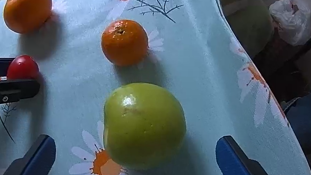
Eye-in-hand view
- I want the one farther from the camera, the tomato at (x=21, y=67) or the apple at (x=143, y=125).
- The tomato.
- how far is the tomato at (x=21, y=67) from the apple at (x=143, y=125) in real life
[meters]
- 0.124 meters.
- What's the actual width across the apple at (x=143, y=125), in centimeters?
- 4.6 centimeters.
